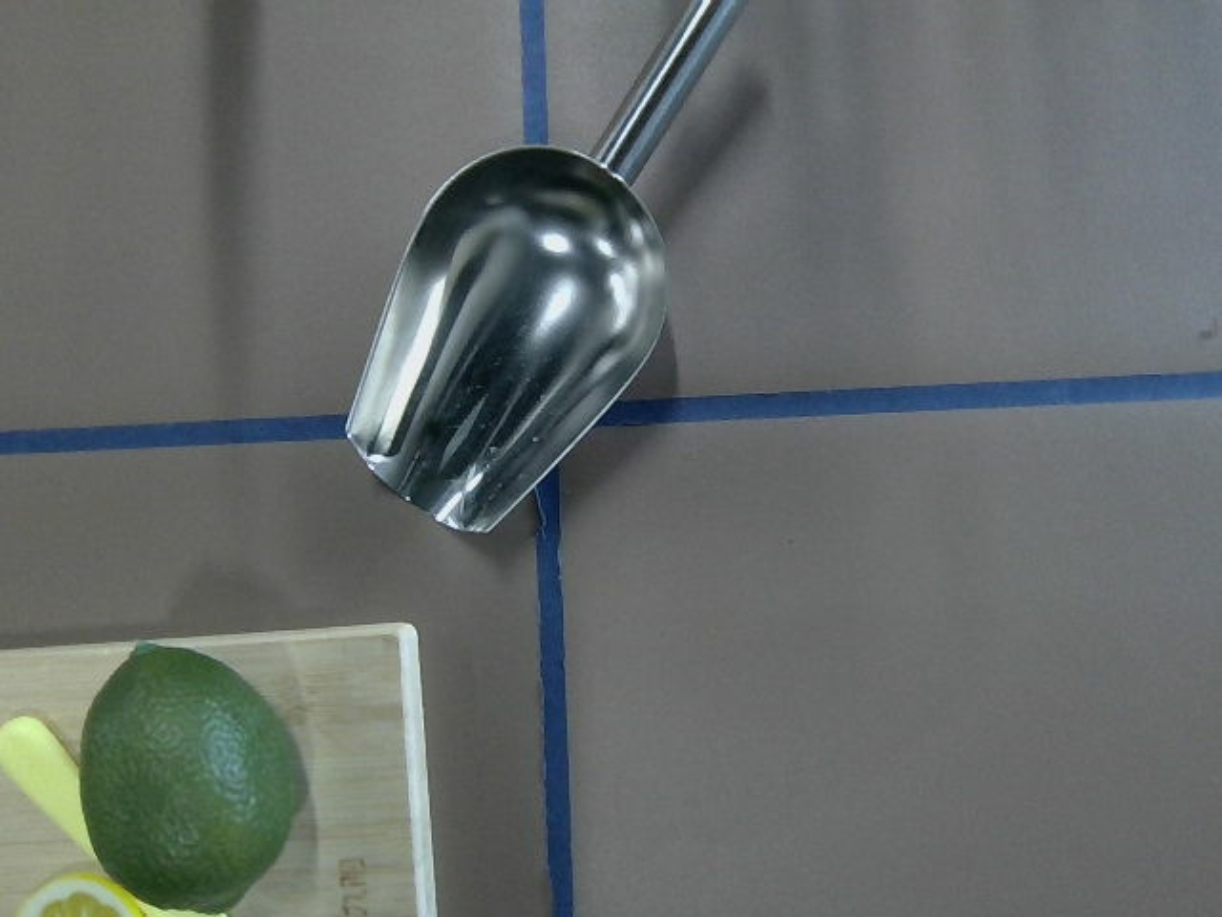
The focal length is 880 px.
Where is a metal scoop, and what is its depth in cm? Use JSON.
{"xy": [524, 316], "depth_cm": 33.5}
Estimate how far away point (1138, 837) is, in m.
0.336
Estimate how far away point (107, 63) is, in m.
0.379
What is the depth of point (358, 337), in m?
0.366
